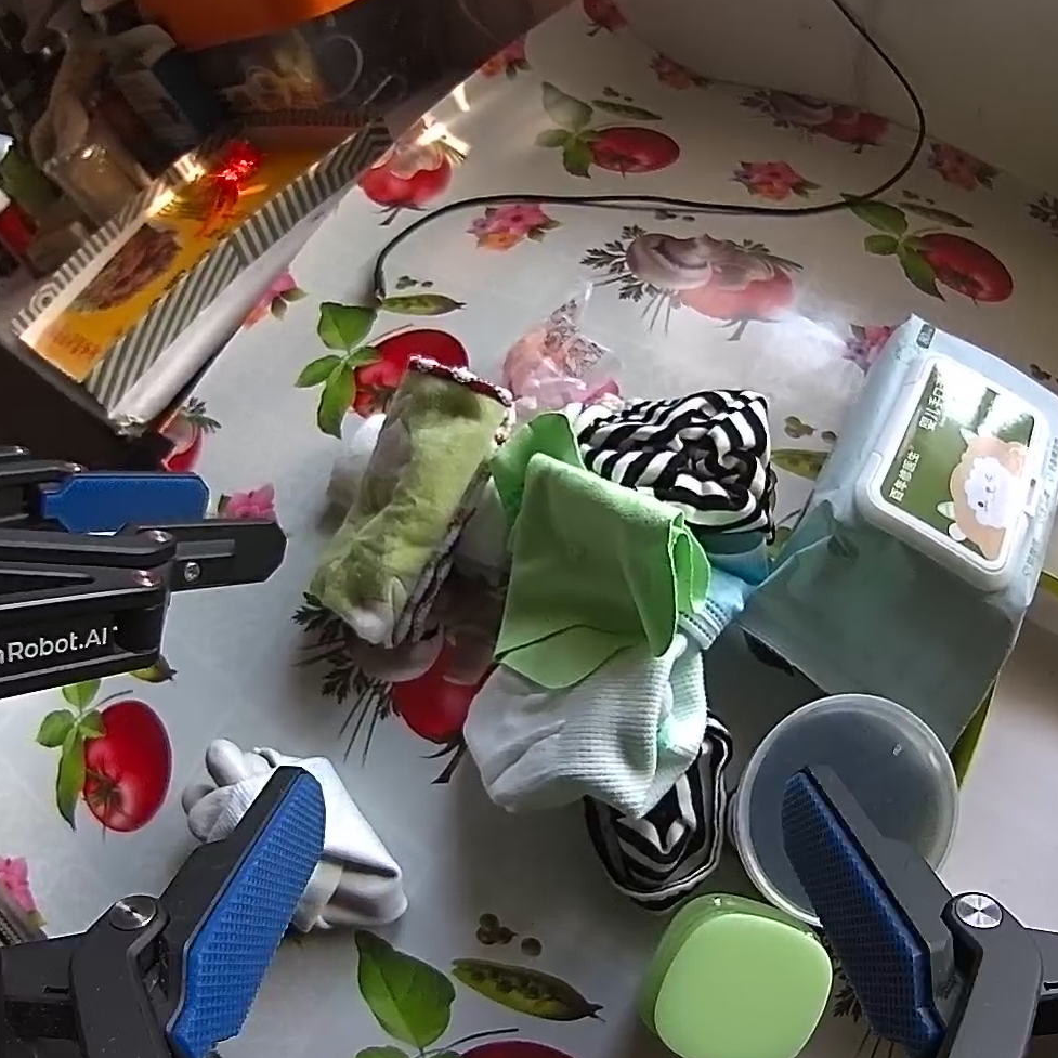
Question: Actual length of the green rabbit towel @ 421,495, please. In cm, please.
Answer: Roughly 11.1 centimetres.

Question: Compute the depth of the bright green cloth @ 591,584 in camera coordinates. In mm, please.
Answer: It's 228 millimetres away.

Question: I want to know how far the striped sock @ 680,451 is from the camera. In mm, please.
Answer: The striped sock @ 680,451 sits about 225 millimetres away.

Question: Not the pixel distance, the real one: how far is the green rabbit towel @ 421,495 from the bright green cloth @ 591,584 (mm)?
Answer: Straight line: 72 millimetres.

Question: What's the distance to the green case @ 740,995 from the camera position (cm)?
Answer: 15.6 centimetres or so.

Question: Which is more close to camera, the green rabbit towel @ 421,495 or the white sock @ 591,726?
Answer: The white sock is closer to the camera.

